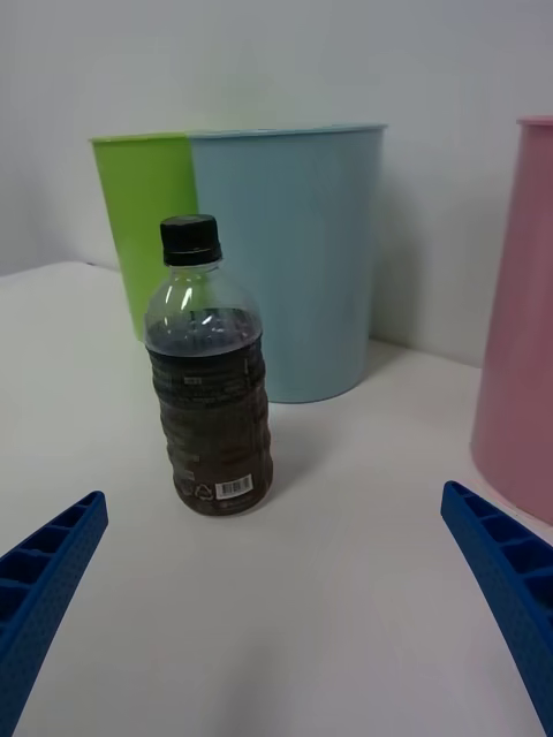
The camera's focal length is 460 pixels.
width of the bottle in scene - 0.063 metres
est. length of the bottle - 0.180 metres
camera range to the bottle - 0.237 metres
